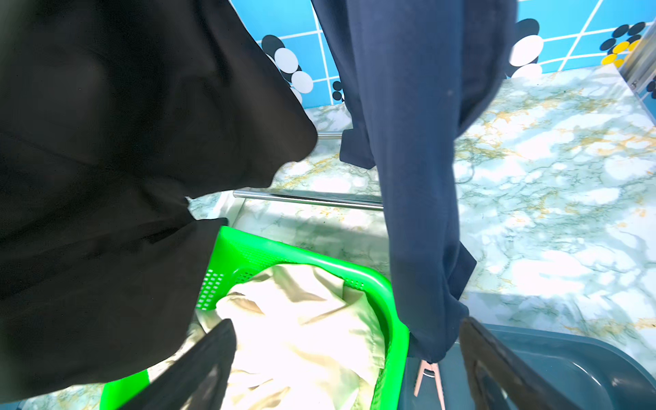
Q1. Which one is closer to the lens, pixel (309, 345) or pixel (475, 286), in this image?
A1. Pixel (309, 345) is closer to the camera.

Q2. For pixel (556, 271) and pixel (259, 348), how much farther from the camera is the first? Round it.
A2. 5 cm behind.

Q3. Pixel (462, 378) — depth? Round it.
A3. I'd estimate 29 cm.

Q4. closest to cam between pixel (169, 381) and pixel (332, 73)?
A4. Should be pixel (169, 381).

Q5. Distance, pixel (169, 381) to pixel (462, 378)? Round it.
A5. Roughly 34 cm.

